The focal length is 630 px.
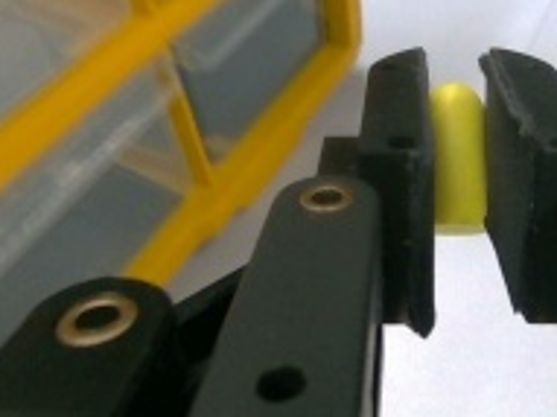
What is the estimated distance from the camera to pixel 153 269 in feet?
0.932

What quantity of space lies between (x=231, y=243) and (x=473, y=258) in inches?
4.57

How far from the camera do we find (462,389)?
0.253 meters

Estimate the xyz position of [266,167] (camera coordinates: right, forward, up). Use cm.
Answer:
(-0.5, 32.4, 2.1)

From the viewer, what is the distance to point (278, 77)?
33.2 centimetres

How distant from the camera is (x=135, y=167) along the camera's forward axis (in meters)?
0.269

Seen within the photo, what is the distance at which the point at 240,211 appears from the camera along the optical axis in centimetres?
32.6

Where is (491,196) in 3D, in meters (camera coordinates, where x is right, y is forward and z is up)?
(0.033, 0.095, 0.002)

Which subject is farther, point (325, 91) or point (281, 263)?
point (325, 91)

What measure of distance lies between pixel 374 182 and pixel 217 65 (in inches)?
8.45

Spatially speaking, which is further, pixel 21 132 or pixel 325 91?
pixel 325 91

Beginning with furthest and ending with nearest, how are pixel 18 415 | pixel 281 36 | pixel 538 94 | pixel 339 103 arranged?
pixel 339 103, pixel 281 36, pixel 538 94, pixel 18 415

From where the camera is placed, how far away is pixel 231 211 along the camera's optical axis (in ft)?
1.020

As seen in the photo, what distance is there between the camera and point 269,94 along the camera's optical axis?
0.330 meters

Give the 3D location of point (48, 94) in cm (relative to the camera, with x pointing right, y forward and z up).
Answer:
(-7.1, 21.4, 3.6)

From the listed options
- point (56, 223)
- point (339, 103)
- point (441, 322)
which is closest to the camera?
point (56, 223)

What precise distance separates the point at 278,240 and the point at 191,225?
229mm

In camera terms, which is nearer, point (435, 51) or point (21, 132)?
point (21, 132)

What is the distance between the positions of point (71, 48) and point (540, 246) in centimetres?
18.2

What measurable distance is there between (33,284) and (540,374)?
19.6cm

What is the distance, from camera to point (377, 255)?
0.228 feet

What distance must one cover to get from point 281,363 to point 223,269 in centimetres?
25.4

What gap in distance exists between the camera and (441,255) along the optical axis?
296 mm
